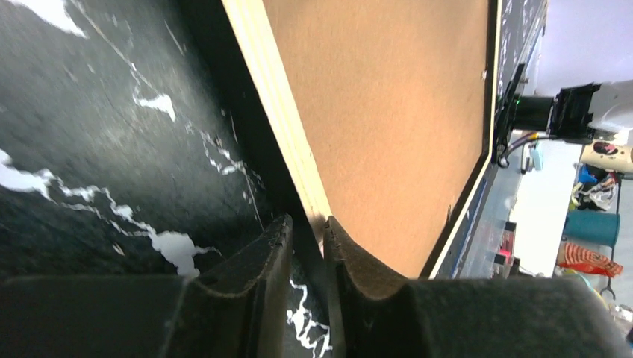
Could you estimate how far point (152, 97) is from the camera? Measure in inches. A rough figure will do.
4
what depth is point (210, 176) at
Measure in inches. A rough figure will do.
5
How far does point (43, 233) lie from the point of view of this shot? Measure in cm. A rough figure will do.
8
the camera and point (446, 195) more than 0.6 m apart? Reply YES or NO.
NO.
